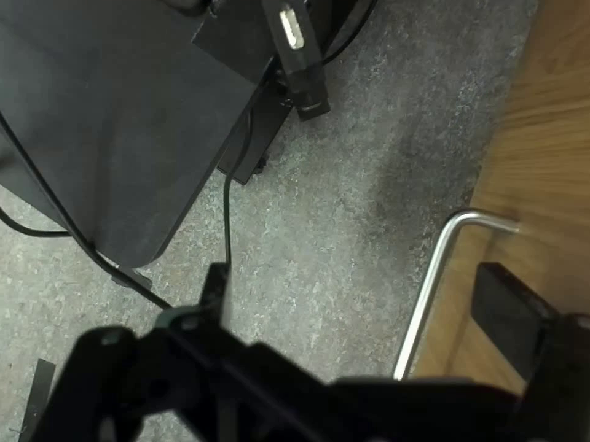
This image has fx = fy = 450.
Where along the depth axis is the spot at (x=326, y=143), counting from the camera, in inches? Maybe 38.4 in.
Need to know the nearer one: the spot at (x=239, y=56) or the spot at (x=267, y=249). The spot at (x=239, y=56) is closer to the camera.
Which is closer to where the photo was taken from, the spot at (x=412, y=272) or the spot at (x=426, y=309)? The spot at (x=426, y=309).
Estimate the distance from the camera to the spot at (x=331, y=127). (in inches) The depth is 38.3 in.
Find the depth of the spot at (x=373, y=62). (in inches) It's about 37.4 in away.
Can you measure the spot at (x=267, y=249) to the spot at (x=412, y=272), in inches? About 12.5 in.
